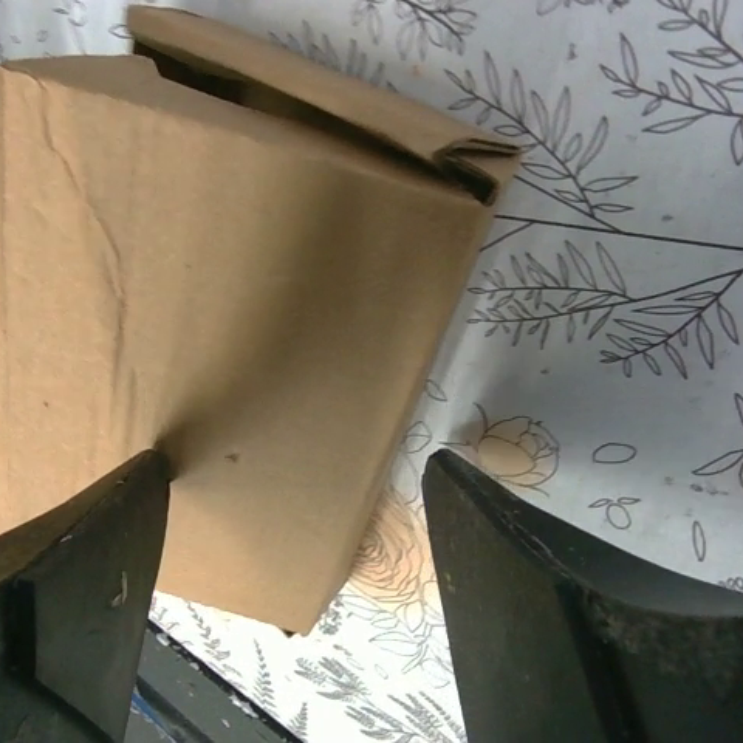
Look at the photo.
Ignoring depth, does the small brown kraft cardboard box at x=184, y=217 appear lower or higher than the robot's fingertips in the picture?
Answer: The small brown kraft cardboard box at x=184, y=217 is higher in the picture.
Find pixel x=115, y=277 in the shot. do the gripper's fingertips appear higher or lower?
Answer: The gripper's fingertips are lower in the shot.
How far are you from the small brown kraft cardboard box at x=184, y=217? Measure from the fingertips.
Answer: 60 mm from the fingertips.
